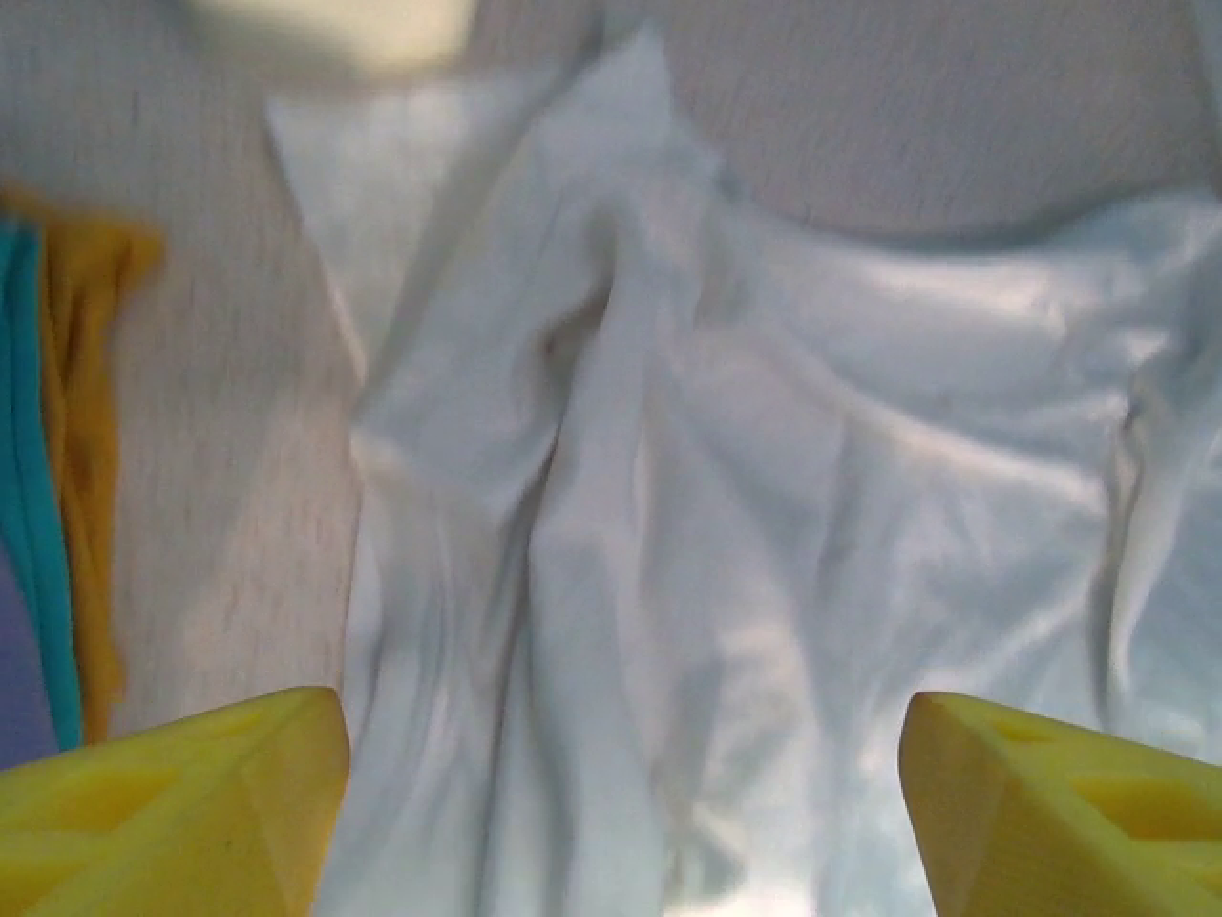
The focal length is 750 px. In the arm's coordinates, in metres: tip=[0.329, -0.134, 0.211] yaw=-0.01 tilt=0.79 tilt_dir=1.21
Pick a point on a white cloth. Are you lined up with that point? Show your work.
White cloth: pixel (728, 478)
Spot straight below the gripper: (451, 676)
Gap right in the image ≈ 0.114 m
Gap up in the image ≈ 0.083 m
Image right, in the arm's axes = (cos(yaw), sin(yaw)) = (cos(-0.01), sin(-0.01)) = (1.000, -0.010)
Image up, in the arm's axes = (-sin(yaw), cos(yaw)) = (0.010, 1.000)
Move = gap right · image right + gap up · image up = 0.114 · (1.000, -0.010) + 0.083 · (0.010, 1.000) = (0.115, 0.082) m
Goal = tip + move = (0.329, -0.134) + (0.115, 0.082) = (0.444, -0.052) m
Length of the move = √(0.115² + 0.082²) = 0.141 m
Lined up (within 0.02 m)? 0.141 ≥ 0.02, so no
